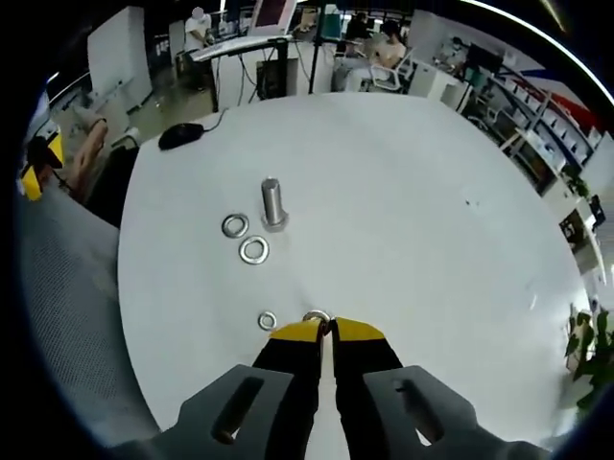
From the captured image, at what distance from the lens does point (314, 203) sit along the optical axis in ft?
0.884

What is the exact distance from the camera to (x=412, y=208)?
0.286 m

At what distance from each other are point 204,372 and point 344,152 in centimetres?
37.8

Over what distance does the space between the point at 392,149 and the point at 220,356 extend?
1.413ft

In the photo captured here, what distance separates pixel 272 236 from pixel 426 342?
0.220 metres

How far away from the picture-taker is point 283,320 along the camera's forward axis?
186 mm

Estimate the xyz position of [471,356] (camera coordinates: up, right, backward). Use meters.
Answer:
(-0.165, 0.195, -0.169)

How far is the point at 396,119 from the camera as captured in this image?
0.461m

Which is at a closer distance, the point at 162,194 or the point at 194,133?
the point at 162,194

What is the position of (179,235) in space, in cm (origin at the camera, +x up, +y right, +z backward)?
(-0.9, -18.5, -22.1)

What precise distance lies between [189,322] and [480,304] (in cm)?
37.0

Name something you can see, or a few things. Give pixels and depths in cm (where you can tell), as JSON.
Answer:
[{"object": "washer", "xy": [315, 315]}, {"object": "tall bolt", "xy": [271, 203], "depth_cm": 20.8}, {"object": "mouse", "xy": [180, 135], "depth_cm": 31.0}]

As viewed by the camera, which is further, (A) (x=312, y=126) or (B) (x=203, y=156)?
(A) (x=312, y=126)

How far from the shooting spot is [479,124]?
2913 mm

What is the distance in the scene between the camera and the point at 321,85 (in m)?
1.729

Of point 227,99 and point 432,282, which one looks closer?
point 432,282

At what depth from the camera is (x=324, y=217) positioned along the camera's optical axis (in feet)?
0.850

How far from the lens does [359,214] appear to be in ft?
0.879
